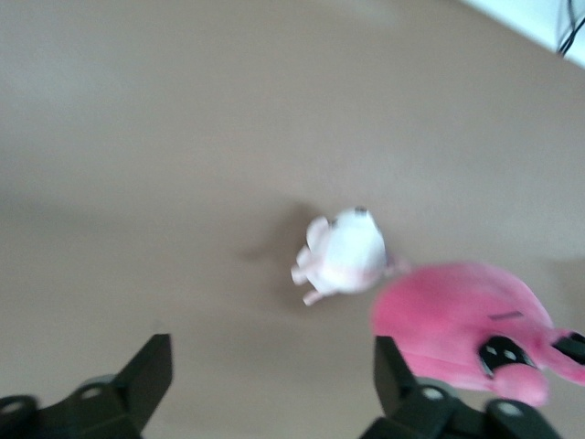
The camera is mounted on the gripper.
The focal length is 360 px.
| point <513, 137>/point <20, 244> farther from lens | Point <513, 137>. |
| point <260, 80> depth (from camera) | 53 centimetres. |
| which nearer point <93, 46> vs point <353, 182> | Point <93, 46>. |
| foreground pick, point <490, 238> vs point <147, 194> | Point <147, 194>. |
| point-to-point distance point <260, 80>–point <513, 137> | 47 centimetres. |
